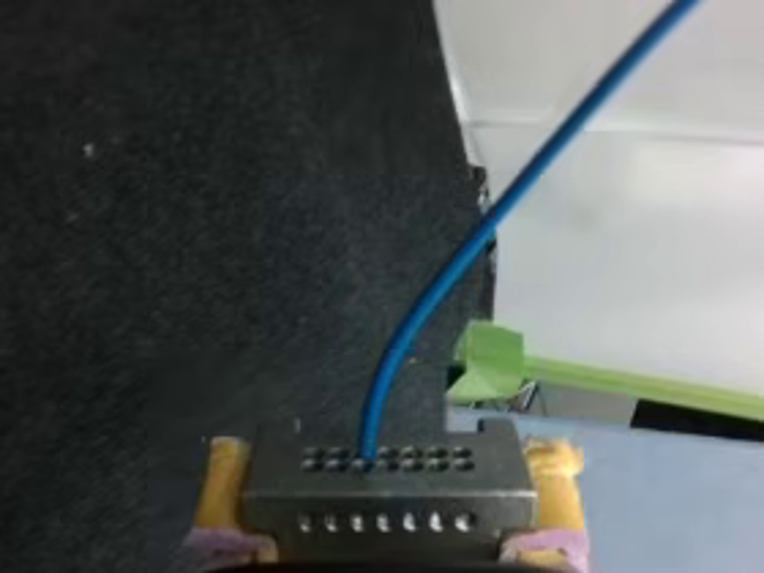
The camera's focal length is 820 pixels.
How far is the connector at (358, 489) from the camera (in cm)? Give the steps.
Physical size ≈ 3.9 cm
Edges: (244, 488), (533, 491)
Apparent size = sqrt((533 - 244)^2 + (491 - 488)^2) = 289 px
Distance = focal length * physical size / apparent size = 820 * 3.9 / 289 = 11.1 cm
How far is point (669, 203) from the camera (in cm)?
50.4
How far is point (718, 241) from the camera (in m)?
0.502
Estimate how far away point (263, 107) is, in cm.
43.1
